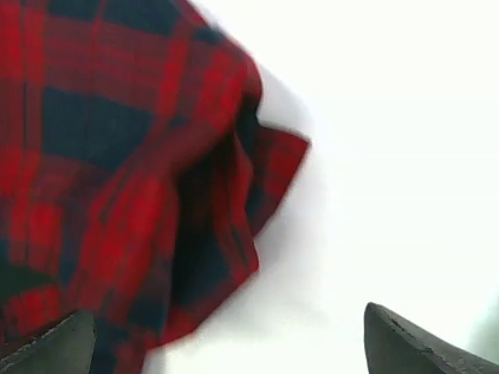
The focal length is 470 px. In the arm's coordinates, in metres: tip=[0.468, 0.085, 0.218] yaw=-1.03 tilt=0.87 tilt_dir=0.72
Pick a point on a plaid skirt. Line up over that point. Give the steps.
Plaid skirt: pixel (40, 147)
Going straight down, the gripper lands at: (293, 276)
Error right in the picture: about -0.178 m
Error up in the picture: about 0.095 m
Picture right, in the arm's axes = (cos(yaw), sin(yaw)) = (cos(-1.03), sin(-1.03)) = (0.515, -0.857)
Picture up, in the arm's axes = (-sin(yaw), cos(yaw)) = (0.857, 0.515)
Move = error right * picture right + error up * picture up = -0.178 * (0.515, -0.857) + 0.095 * (0.857, 0.515) = (-0.010, 0.201) m
New position = tip + move = (0.468, 0.085) + (-0.010, 0.201) = (0.458, 0.286) m
Distance to move = sqrt((-0.010)^2 + 0.201^2) = 0.201 m
Lined up to begin with (within 0.02 m)? 0.201 >= 0.02, so no
